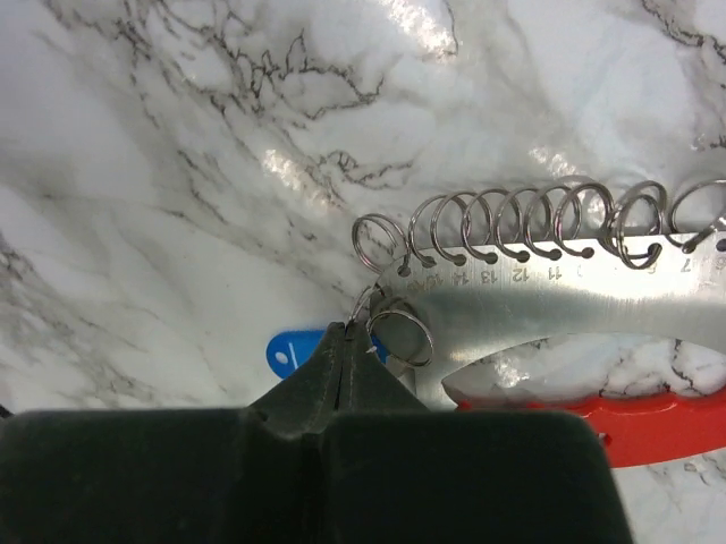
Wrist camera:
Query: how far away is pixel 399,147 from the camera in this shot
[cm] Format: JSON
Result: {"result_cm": 14.4}
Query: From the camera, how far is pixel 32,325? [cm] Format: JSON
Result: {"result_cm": 19.2}
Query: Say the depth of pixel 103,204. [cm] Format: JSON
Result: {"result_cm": 16.6}
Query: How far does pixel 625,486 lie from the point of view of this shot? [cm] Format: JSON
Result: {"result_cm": 17.7}
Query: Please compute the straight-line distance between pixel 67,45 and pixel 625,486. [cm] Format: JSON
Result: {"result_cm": 26.2}
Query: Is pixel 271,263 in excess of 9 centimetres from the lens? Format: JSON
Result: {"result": true}
